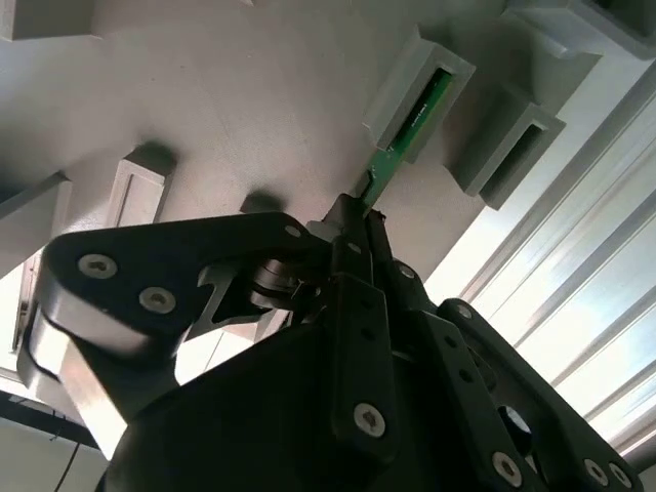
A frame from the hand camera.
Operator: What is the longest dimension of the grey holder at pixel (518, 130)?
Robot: 3.4 cm
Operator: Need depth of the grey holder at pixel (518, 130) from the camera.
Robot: 13.1 cm
